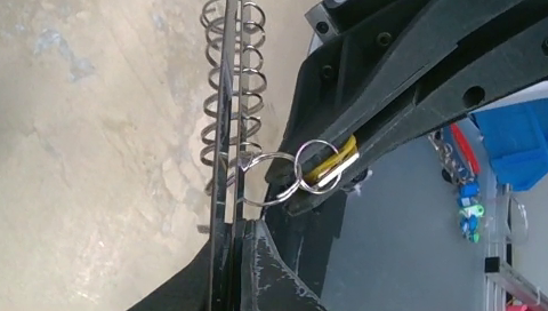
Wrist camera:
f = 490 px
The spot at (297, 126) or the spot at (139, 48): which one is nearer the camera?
The spot at (297, 126)
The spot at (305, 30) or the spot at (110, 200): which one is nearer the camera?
The spot at (110, 200)
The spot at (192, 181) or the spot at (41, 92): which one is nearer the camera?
The spot at (41, 92)
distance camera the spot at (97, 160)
Around 44 centimeters
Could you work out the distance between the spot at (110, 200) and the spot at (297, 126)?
Around 30 centimeters
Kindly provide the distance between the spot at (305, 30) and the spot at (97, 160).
Around 38 centimeters
